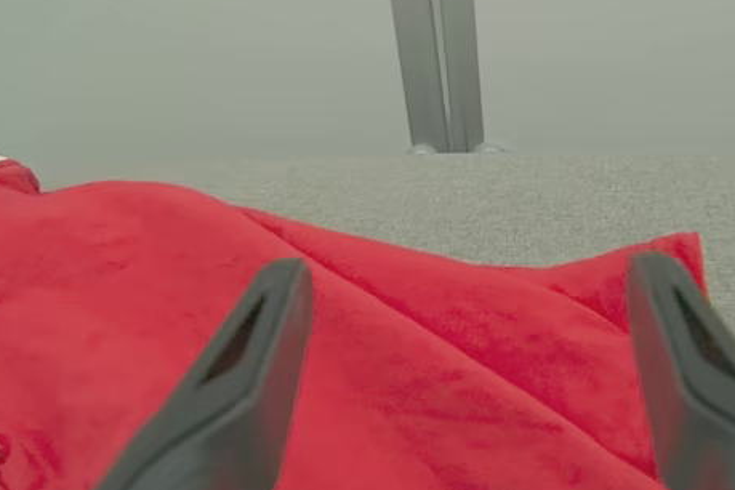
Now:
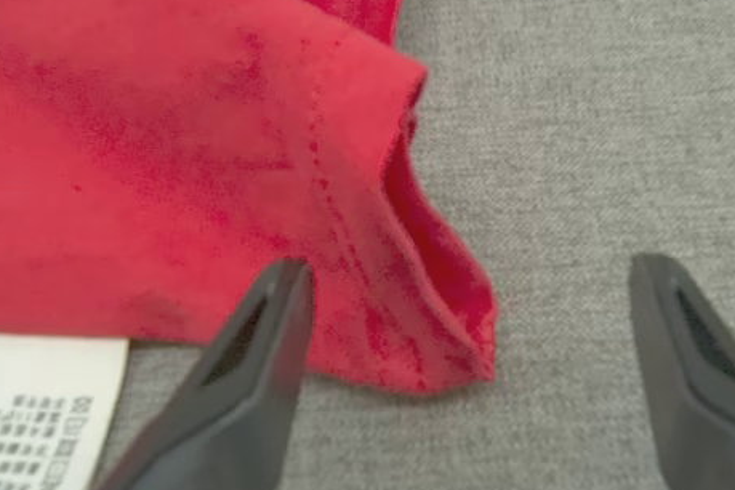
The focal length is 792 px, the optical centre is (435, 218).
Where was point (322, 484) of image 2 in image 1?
out of view
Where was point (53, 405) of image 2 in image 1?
out of view
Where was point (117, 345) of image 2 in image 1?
out of view
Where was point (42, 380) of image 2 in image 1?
out of view
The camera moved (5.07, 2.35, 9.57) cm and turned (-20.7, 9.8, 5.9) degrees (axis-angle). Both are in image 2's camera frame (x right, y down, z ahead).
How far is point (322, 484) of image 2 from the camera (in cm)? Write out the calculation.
Match in image 1: out of view, so can't triangulate
Depth by eye ~ 11.0 cm
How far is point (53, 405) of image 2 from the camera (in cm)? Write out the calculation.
Match in image 1: out of view, so can't triangulate
Depth by eye ~ 11.7 cm
